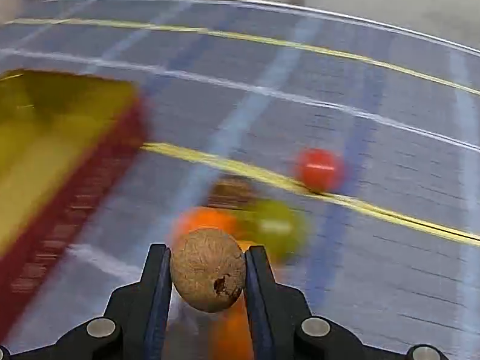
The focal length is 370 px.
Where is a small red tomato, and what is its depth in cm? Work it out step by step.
Pixel: (317, 168)
Opposite edges: (320, 148), (320, 192)
Span in pixels = 192 - 148 = 44 px
Physical span ≈ 3.0 cm
Depth = focal length · physical span / span in pixels = 370 · 3.0 / 44 = 25.2 cm
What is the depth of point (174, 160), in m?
0.29
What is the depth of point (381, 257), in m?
0.21
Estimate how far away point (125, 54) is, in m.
0.44
